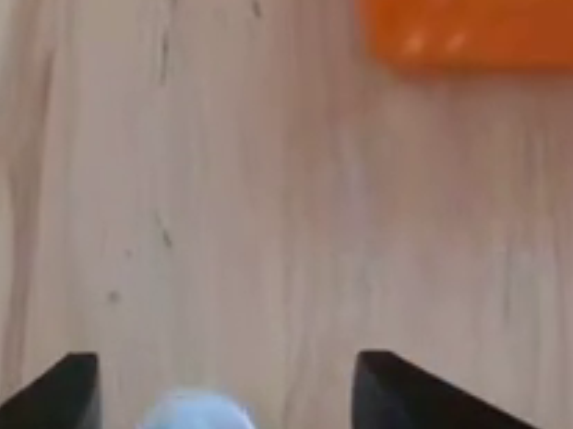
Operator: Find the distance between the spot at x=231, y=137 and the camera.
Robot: The spot at x=231, y=137 sits about 17.2 cm away.
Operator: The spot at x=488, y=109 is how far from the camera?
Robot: The depth is 17.6 cm.
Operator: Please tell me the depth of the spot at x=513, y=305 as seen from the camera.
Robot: Estimated at 16.3 cm.
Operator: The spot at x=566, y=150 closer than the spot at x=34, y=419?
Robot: Nope.
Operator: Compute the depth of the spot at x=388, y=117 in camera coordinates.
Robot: Roughly 17.5 cm from the viewpoint.
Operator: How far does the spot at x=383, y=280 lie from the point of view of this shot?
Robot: 16.3 cm from the camera.
